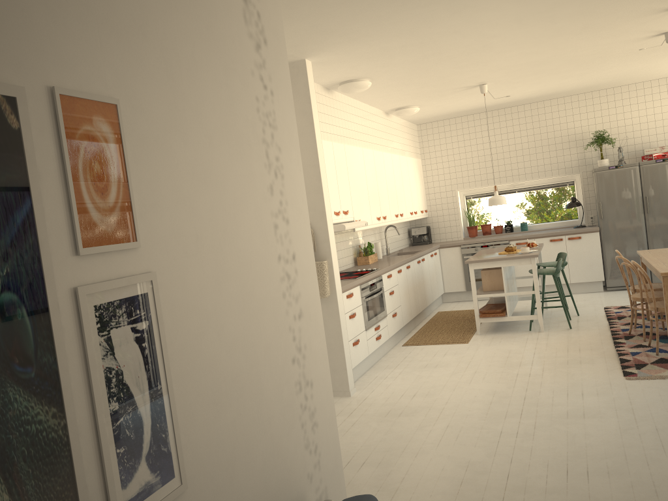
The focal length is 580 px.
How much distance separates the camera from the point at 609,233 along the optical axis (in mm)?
8138

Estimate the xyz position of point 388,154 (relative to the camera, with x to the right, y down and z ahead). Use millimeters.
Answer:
(736, -1243, 7821)

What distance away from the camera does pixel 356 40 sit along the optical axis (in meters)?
4.53

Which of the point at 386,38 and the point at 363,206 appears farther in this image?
the point at 363,206

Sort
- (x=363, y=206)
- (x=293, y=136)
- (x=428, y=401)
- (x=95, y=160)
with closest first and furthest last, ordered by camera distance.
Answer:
(x=95, y=160) → (x=293, y=136) → (x=428, y=401) → (x=363, y=206)

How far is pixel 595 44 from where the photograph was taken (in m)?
5.68

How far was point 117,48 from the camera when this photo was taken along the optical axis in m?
1.13

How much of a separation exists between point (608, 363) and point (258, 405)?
4369mm

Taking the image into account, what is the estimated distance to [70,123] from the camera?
3.26 feet

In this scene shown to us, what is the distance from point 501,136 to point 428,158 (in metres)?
1.20

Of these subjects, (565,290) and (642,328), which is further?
(565,290)

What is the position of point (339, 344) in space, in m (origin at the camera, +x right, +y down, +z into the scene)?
(0.05, 0.85, 4.98)

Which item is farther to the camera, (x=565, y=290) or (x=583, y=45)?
(x=565, y=290)

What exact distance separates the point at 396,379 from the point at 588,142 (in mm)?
5165

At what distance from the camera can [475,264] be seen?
658 centimetres

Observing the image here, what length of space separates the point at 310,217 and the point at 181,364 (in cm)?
380

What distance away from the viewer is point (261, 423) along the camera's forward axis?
1.47 meters

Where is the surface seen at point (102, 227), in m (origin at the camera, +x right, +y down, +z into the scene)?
(-0.41, -0.03, 1.04)

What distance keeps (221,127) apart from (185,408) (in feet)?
2.23

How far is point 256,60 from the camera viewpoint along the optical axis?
1.65m

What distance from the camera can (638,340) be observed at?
546 cm

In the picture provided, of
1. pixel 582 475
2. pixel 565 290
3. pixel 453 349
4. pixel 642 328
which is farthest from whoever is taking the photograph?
pixel 565 290

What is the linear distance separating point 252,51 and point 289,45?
2.98m
